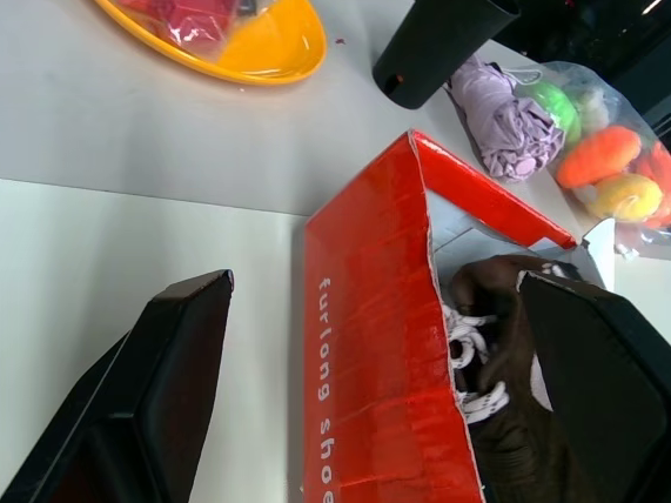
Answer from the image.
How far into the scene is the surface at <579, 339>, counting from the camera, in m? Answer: The camera is 0.080 meters from the surface at <579, 339>.
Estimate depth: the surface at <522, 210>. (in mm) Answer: I'd estimate 229 millimeters.
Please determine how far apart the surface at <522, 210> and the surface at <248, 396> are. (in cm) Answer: It's about 15.7 centimeters.
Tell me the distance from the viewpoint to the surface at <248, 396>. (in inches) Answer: Depth: 7.7 inches.
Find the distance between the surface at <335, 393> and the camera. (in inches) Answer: About 7.1 inches.
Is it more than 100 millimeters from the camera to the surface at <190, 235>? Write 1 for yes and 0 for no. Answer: 1
